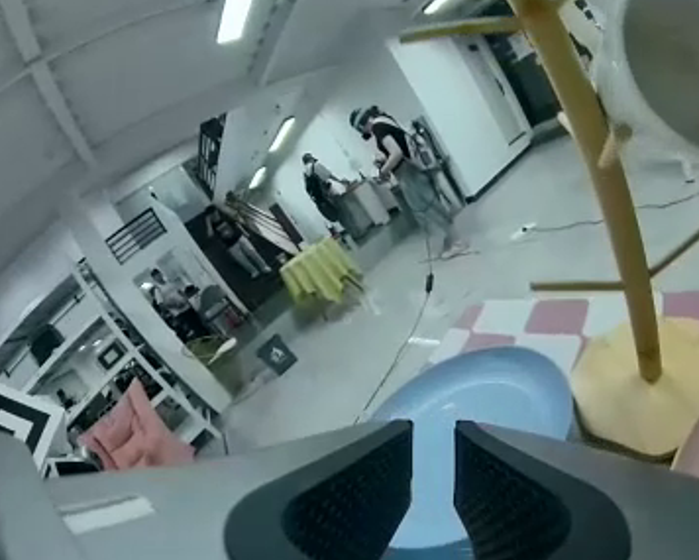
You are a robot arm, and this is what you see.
<question>how much behind point [468, 270] is point [476, 240]
Roughly is fine. Spell it out.</question>
<answer>Thirty-seven centimetres</answer>
<question>In terms of depth, which comes first from the camera: point [348, 144] or point [438, 148]?</question>
<answer>Point [438, 148]</answer>
<question>Give me the direct distance from point [472, 112] to point [348, 144]. Roughly is fine. Spell it out.</question>
<answer>One hundred eighty-nine centimetres</answer>
<question>How far is point [476, 240] located from point [218, 411]? Roughly is fine. Spell it out.</question>
<answer>Three hundred centimetres</answer>
